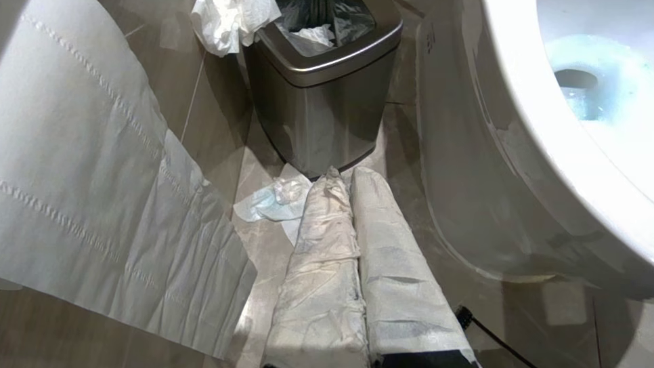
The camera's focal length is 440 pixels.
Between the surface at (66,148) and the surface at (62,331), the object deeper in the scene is the surface at (62,331).
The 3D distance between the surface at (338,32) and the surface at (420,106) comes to 27 centimetres.
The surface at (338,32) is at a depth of 69 centimetres.
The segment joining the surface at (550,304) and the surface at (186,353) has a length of 58 centimetres.
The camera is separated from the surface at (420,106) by 88 centimetres.
